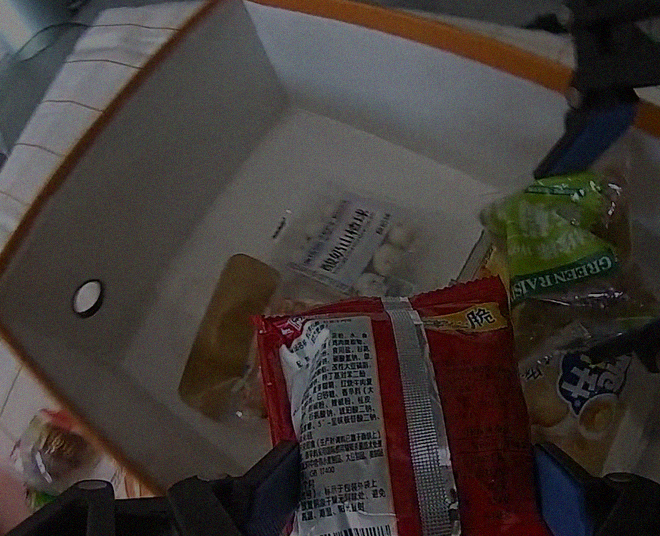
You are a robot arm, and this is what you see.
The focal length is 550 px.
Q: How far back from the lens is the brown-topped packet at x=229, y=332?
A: It's roughly 25.7 centimeters from the lens.
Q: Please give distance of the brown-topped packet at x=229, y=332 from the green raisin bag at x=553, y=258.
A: approx 15.2 centimeters
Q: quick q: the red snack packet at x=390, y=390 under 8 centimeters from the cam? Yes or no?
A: no
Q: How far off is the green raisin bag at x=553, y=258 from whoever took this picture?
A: It's about 17.5 centimeters away.
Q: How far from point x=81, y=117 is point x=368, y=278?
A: It's about 29.6 centimeters.
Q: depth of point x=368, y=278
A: Estimated at 26.1 centimeters.
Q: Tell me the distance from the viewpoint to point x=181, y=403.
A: It's 27.7 centimeters away.
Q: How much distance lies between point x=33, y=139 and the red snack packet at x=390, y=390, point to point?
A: Estimated: 41.5 centimeters.
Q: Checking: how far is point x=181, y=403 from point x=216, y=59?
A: Around 18.5 centimeters, point to point.
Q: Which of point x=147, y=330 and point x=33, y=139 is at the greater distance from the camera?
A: Point x=33, y=139 is deeper.
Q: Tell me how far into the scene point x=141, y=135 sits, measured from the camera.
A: About 26.9 centimeters.
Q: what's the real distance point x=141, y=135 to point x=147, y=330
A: ~10.9 centimeters
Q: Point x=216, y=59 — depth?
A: About 28.6 centimeters from the camera.
